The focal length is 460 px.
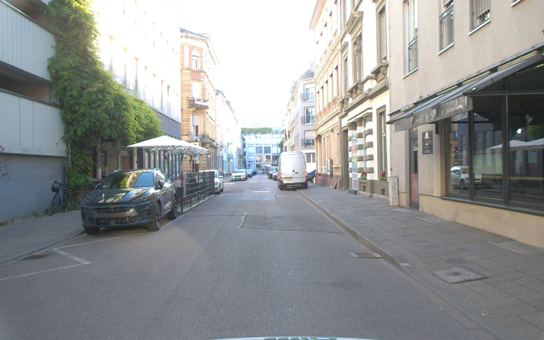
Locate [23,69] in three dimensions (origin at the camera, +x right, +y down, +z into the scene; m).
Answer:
(-7.55, -2.77, 13.66)

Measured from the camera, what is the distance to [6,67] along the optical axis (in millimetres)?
12918

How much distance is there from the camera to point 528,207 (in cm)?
829

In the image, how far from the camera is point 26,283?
22.3ft

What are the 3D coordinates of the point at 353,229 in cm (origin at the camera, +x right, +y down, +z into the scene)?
(200, 155, 1189)

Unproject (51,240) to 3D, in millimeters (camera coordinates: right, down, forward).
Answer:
(-5462, 1691, 11123)

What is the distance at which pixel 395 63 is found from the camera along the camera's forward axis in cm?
1617

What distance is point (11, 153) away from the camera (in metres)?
12.6

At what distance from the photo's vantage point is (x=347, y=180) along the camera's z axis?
27.1m

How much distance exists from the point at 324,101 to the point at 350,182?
12.6 meters

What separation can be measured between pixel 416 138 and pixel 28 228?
11.6 meters

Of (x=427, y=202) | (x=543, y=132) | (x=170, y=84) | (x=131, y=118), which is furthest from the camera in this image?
(x=170, y=84)

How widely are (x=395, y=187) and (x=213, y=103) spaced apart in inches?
2049

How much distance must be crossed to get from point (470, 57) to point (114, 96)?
40.1 feet

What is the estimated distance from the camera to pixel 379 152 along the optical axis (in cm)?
1888

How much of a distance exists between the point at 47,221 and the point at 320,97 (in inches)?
1060

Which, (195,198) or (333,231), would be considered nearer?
(333,231)

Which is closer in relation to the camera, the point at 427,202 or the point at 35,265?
the point at 35,265

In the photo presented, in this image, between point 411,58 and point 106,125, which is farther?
point 106,125

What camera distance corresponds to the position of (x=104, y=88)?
16.3 metres

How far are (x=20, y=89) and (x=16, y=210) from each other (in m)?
4.91

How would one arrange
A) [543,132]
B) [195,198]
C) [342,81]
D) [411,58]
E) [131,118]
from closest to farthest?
1. [543,132]
2. [411,58]
3. [131,118]
4. [195,198]
5. [342,81]

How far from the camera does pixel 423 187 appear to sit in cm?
1348
